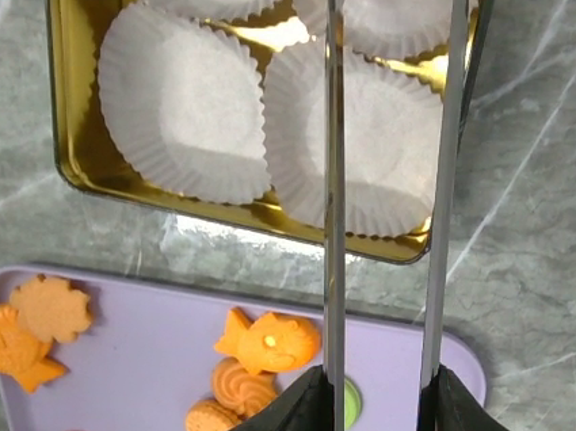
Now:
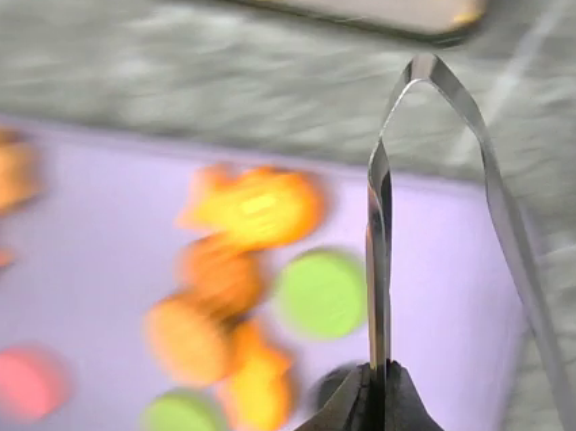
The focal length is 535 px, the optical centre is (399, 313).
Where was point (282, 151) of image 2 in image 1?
[288, 300]
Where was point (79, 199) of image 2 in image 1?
[128, 329]
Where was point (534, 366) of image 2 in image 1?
out of view
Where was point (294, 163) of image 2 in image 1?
[298, 310]
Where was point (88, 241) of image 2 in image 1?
[135, 359]
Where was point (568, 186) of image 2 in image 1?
[512, 330]
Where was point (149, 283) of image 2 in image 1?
[183, 391]
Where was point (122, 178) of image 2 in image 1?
[163, 315]
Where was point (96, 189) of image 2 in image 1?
[142, 322]
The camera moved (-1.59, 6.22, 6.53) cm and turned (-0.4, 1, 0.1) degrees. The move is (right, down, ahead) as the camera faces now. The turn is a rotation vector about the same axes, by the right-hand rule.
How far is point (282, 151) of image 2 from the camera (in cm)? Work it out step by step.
Same point in image 1: (288, 300)
Lens distortion: small
Without the rotation = (288, 300) rotated by (0.4, -1, -0.1) degrees = (278, 296)
Parallax in y = 296 - 151 = 145 px
Pixels from centre = 296 - 313 = -17 px
Depth = (focal length * move down - pixels from centre * move ahead) / parallax = (535 * 6.22 - (-17) * 6.53) / 145 = (3327.7 - (-111.01)) / 145 = 3438.71 / 145 = 23.7 cm
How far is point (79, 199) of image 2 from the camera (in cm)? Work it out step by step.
Same point in image 1: (128, 329)
Lens distortion: small
Without the rotation = (128, 329) rotated by (0.4, -1, -0.1) degrees = (116, 326)
Parallax in y = 326 - 199 = 127 px
Pixels from centre = 326 - 313 = 13 px
Depth = (focal length * move down - pixels from centre * move ahead) / parallax = (535 * 6.22 - 13 * 6.53) / 127 = (3327.7 - 84.89) / 127 = 3242.81 / 127 = 25.5 cm
